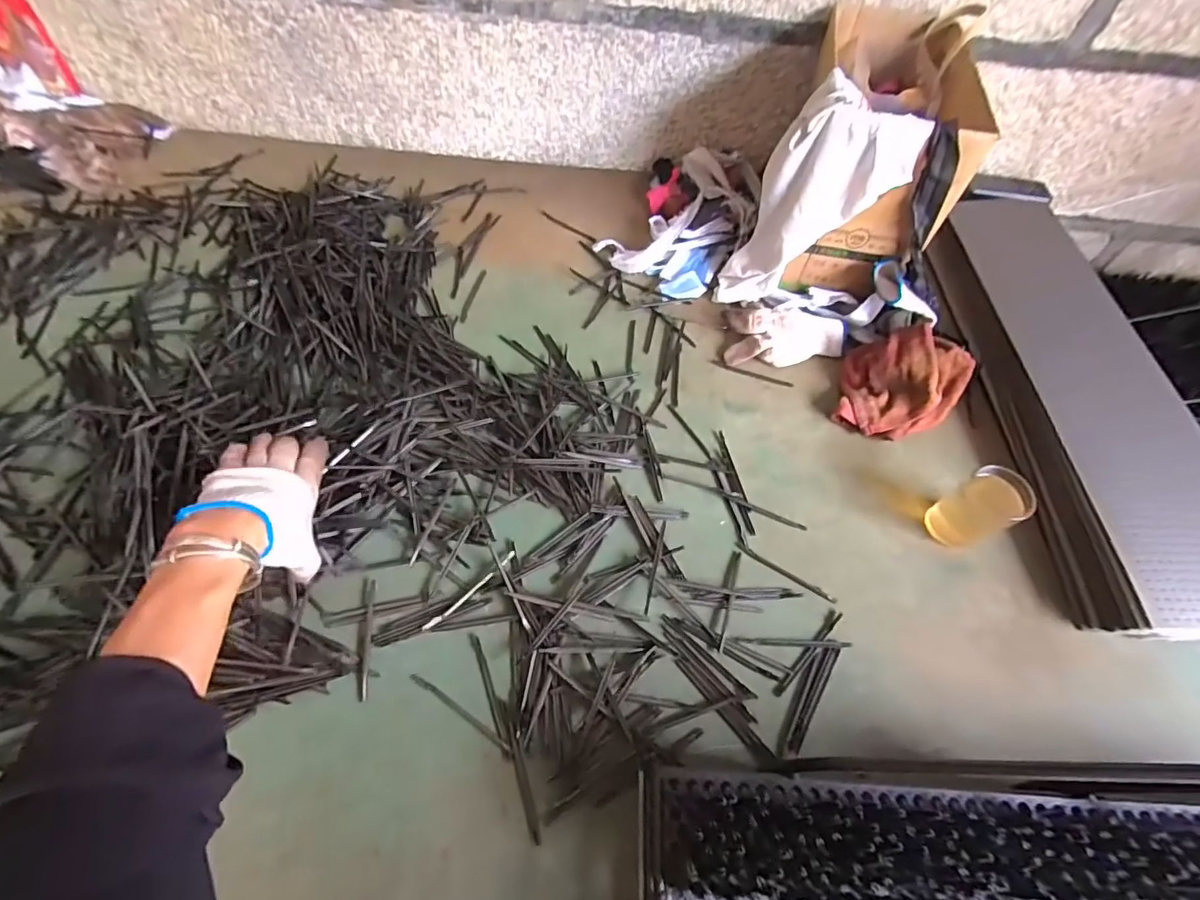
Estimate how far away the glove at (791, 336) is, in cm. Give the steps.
Endpoints: (727, 324), (845, 328)
Real span ~ 15.3 cm
Span in the image = sqrt((845 - 727)**2 + (328 - 324)**2) = 118 px
Focal length ~ 510 px
Distance = focal length * real span / span in the image = 510 * 15.3 / 118 = 66.1 cm
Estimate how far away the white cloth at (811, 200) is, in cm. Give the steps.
Endpoints: (886, 95), (748, 302)
Real span ~ 30.6 cm
Span in the image = sqrt((886 - 748)**2 + (302 - 95)**2) = 249 px
Distance = focal length * real span / span in the image = 510 * 30.6 / 249 = 62.7 cm
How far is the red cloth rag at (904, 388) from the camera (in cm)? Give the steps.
Endpoints: (838, 378), (971, 378)
Real span ~ 15.8 cm
Span in the image = 971 - 838 = 133 px
Distance = focal length * real span / span in the image = 510 * 15.8 / 133 = 60.6 cm
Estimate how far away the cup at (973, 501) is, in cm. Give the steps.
Endpoints: (926, 531), (1027, 481)
Real span ~ 11.1 cm
Span in the image = sqrt((1027 - 926)**2 + (531 - 481)**2) = 113 px
Distance = focal length * real span / span in the image = 510 * 11.1 / 113 = 50.1 cm
